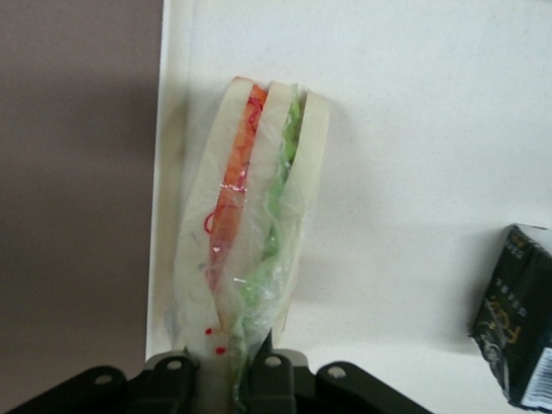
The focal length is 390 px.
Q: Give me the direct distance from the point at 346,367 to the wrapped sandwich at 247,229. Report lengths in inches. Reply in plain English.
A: Roughly 2.2 in.
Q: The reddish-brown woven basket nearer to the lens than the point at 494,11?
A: I can't find the reddish-brown woven basket in this picture.
